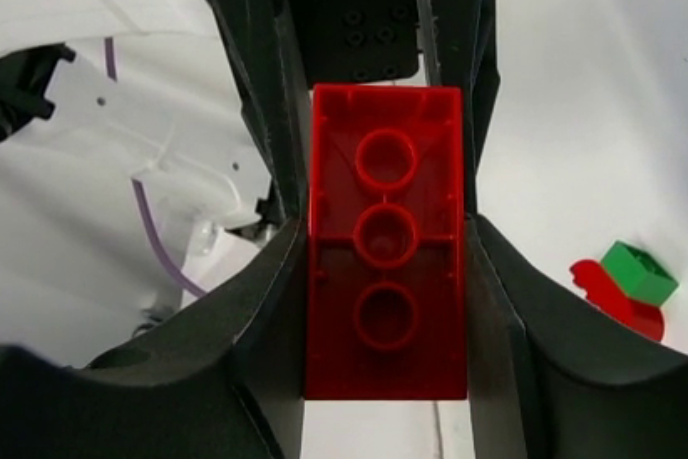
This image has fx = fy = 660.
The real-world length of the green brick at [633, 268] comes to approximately 4.4 centimetres.
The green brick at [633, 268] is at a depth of 38.9 centimetres.
